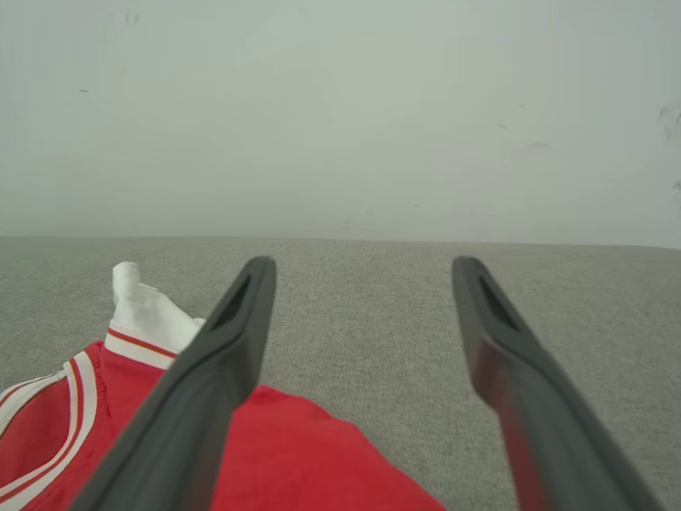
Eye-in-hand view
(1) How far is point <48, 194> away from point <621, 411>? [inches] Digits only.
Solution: 33.7
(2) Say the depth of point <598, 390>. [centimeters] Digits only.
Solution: 29.8
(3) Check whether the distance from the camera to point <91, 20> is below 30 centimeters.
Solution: no
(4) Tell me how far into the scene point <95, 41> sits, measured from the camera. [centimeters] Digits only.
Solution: 62.3
